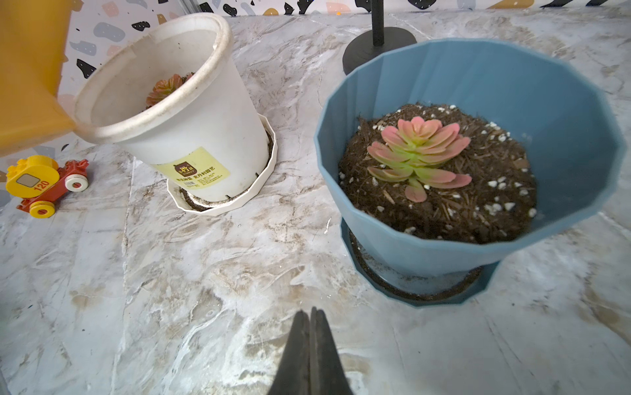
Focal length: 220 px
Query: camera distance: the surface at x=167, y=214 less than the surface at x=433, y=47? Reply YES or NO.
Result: NO
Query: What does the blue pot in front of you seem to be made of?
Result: It seems to be made of plastic.
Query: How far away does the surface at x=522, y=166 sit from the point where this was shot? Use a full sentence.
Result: The photo places the surface at x=522, y=166 at a depth of 13.8 centimetres.
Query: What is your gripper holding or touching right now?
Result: Nothing that can be seen.
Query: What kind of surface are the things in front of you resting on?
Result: They are resting on a pale, marble-patterned surface with grey and brown veining.
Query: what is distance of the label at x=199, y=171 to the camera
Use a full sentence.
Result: From the look of it, the label at x=199, y=171 is 21.8 centimetres from the camera.
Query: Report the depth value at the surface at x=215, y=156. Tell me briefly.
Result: The surface at x=215, y=156 is at a depth of 21.5 centimetres.
